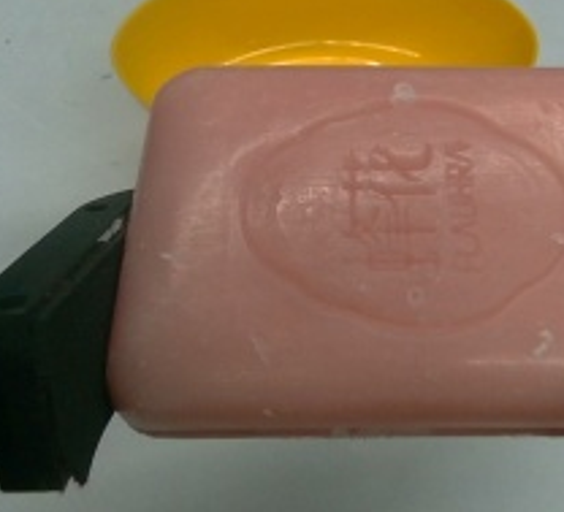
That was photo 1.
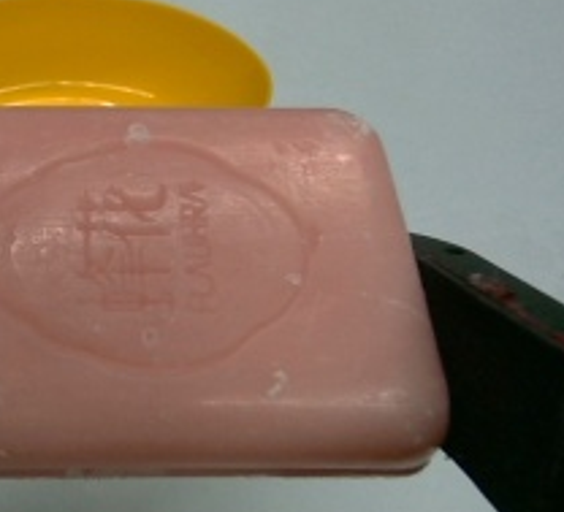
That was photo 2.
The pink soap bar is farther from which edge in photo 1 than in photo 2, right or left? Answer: left
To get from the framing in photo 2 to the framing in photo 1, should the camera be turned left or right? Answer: left
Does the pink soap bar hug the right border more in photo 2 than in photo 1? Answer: no
